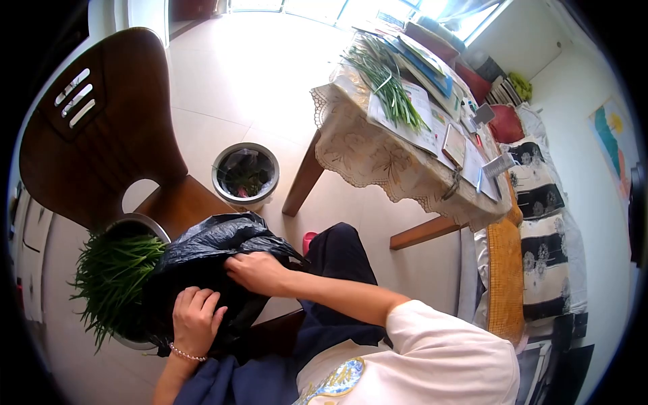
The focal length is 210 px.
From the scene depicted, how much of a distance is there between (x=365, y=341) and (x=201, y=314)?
0.334 m

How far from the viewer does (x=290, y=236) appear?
1.017 meters

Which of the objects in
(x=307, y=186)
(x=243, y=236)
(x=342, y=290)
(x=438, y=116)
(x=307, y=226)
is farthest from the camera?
(x=307, y=226)

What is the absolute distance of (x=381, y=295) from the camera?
308mm

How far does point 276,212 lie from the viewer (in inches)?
40.59

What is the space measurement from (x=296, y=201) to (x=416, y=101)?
0.599 meters

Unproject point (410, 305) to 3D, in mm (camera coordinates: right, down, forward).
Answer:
(125, 138, 278)

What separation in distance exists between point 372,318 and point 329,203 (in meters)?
0.855

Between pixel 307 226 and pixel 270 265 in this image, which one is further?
pixel 307 226

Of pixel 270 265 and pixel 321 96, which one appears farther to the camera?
pixel 321 96

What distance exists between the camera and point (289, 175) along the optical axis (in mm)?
1145

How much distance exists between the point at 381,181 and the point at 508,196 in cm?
54.9

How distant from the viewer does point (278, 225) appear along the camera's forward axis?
3.342ft

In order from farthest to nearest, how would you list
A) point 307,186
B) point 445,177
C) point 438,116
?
point 307,186 > point 438,116 > point 445,177

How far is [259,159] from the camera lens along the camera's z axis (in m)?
0.844

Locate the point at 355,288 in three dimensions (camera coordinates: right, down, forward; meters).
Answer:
(0.044, 0.118, 0.321)

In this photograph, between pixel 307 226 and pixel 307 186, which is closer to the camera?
pixel 307 186

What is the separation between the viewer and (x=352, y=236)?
580mm

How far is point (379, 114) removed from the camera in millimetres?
384

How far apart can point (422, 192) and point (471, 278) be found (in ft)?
3.420

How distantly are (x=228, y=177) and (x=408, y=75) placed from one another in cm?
80.3

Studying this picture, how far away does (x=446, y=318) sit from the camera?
19.8 cm

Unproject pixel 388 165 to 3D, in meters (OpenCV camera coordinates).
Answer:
(0.135, -0.112, 0.444)
